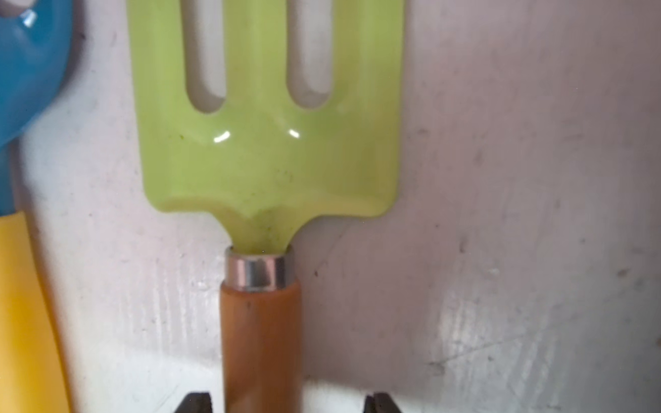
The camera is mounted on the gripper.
From this vantage point, how far off is the spot at pixel column 88, row 37?
About 92 millimetres.

please estimate depth for the spot at pixel column 216, row 106
Somewhere near 93 millimetres.

How far back from the lens is the spot at pixel column 273, row 134?
I'd say 92 millimetres.

So how far away from us is the spot at pixel column 308, row 153 in this picture?
I'd estimate 92 millimetres.

Depth to the spot at pixel column 449, row 219, please.
About 95 millimetres from the camera.

